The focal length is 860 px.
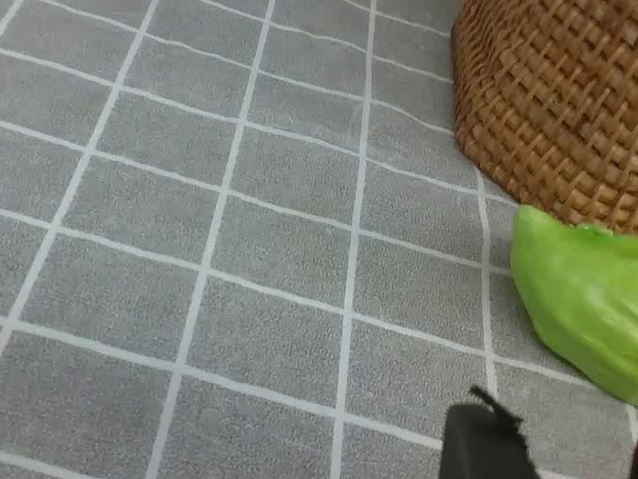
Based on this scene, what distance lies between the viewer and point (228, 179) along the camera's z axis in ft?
0.972

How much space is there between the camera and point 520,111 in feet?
1.073

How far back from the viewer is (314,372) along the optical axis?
0.251m

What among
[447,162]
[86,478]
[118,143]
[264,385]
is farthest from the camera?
[447,162]

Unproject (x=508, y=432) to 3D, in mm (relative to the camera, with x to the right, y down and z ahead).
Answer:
(23, 24, 107)

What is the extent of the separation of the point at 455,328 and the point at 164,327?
98 mm

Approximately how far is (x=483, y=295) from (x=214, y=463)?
12.3 cm

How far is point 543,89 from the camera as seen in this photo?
1.046ft

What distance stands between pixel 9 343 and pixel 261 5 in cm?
21.8

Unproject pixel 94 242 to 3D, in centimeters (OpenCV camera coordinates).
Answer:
(-6.8, 0.1, 25.6)

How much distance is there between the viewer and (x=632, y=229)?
0.322 metres

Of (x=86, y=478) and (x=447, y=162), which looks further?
(x=447, y=162)

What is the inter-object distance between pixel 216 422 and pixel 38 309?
0.192 ft

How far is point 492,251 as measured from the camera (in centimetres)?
31.9

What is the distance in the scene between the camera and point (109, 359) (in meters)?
0.229

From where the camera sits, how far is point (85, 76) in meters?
0.308

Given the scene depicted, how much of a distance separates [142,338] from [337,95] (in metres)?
0.157

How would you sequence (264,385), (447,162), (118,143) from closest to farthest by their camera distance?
(264,385)
(118,143)
(447,162)

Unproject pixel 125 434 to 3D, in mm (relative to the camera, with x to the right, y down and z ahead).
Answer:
(-49, 50, 215)

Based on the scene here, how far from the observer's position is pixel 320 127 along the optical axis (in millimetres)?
336

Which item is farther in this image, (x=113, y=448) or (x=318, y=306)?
(x=318, y=306)

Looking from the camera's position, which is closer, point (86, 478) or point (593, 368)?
point (86, 478)
